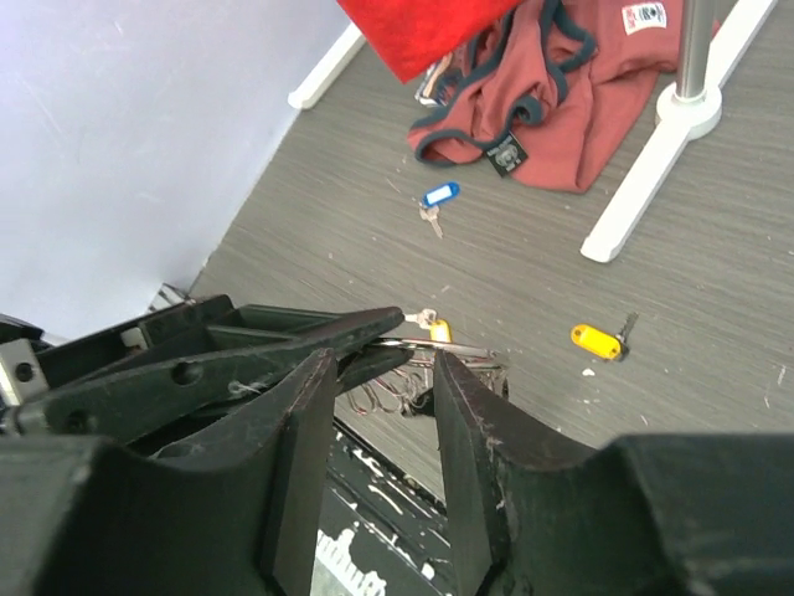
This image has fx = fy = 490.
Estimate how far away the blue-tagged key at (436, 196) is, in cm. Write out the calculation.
Physical size ~ 4.8 cm
Edge pixels: (424, 203), (458, 186)
Size in the image = sqrt((458 - 424)**2 + (203 - 186)**2) = 38 px
Depth = focal length * physical size / size in the image = 490 * 4.8 / 38 = 61.9 cm
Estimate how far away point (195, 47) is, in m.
0.698
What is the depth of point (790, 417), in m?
0.396
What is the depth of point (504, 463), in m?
0.064
